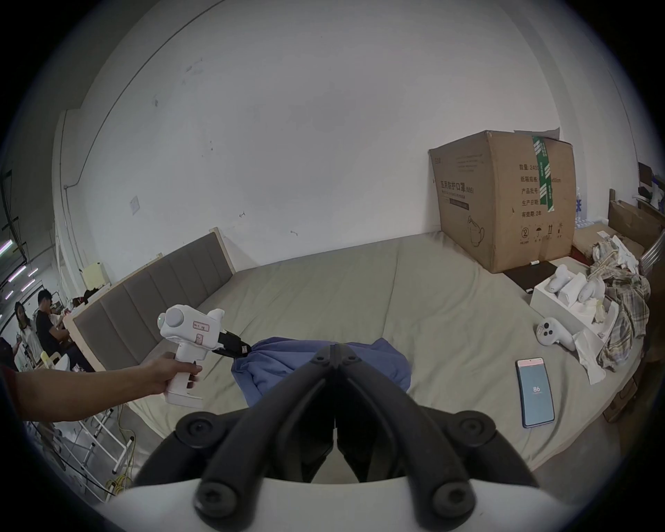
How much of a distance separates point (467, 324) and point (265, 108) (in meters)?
1.45

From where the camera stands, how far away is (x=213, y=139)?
1.02 metres

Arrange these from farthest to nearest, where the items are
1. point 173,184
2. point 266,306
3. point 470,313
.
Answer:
point 173,184 → point 266,306 → point 470,313

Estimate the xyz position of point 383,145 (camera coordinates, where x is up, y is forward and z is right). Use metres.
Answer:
(0.680, 0.952, 0.289)

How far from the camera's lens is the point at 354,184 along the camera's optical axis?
1.07 meters

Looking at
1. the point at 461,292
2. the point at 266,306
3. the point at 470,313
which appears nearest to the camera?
the point at 470,313

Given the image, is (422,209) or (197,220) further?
(197,220)

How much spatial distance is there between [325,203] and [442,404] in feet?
3.63

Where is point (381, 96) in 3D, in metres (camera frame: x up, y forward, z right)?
(0.966, 0.819, 0.279)

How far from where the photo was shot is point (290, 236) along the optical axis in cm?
125.6

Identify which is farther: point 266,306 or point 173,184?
point 173,184

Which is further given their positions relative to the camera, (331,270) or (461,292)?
(331,270)

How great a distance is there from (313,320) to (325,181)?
2.690ft

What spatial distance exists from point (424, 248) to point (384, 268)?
262mm

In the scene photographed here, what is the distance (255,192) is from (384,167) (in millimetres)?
814

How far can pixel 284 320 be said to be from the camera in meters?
0.66

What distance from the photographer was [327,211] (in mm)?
1160

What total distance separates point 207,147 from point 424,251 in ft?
5.09

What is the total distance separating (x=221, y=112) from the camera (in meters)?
0.93

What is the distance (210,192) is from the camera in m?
1.19

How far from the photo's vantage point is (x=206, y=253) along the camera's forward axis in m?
1.14

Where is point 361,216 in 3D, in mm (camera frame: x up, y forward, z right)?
(297, 1145, 174)

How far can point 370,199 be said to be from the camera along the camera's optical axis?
3.588ft
